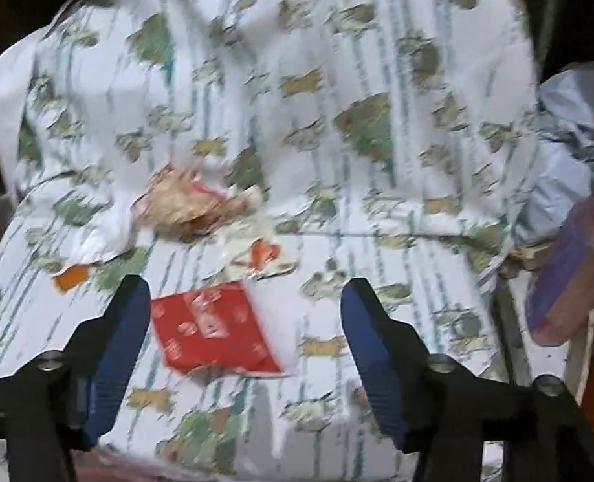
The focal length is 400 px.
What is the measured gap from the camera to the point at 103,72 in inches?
16.20

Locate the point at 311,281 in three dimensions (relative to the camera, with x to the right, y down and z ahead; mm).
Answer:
(15, 41, 408)

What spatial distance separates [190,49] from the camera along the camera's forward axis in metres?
0.438

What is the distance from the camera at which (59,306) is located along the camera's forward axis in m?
0.371

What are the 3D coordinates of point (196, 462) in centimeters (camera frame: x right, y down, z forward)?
(-7.2, 17.8, 27.3)

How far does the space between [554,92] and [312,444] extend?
0.532 meters

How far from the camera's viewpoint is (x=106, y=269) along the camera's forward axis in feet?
1.360

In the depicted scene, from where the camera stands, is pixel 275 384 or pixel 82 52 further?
pixel 82 52

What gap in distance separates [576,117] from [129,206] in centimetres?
62.2

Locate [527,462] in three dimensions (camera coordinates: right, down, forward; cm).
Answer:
(4.8, 4.6, 6.2)

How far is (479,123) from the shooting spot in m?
0.404

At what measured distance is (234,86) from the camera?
43.6cm

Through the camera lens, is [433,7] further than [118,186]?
No

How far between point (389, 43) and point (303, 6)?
3.71 inches

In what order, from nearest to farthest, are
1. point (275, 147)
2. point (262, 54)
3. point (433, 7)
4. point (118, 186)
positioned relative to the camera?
point (433, 7)
point (262, 54)
point (275, 147)
point (118, 186)

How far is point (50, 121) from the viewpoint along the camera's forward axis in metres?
0.425

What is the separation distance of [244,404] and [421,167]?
29.8 centimetres

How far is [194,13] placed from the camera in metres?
0.400

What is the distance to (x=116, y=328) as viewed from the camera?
88 millimetres

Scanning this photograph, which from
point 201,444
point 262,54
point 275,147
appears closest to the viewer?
point 201,444

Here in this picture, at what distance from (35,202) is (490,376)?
1.852ft

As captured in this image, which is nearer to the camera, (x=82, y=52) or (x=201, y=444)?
(x=201, y=444)

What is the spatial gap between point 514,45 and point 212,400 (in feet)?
1.466
